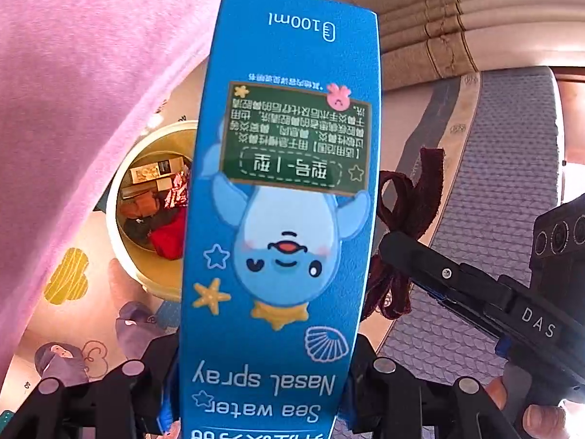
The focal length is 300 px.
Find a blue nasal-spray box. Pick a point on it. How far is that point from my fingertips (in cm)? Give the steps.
Where the fingertips would meet: pixel (257, 314), depth ≈ 13.1 cm
Blue nasal-spray box: pixel (287, 147), depth ≈ 6.8 cm
Forward = object depth - fingertip depth = 6.8 - 13.1 = -6.3 cm
Right of the fingertips ≈ 0.7 cm
Down from the fingertips ≈ -5.6 cm
Distance = √(forward² + right² + down²) = √((-6.3)² + 0.7² + (-5.6)²) = 8.5 cm
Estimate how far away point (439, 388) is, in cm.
6.4
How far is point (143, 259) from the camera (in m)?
0.547
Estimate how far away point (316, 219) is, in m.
0.069
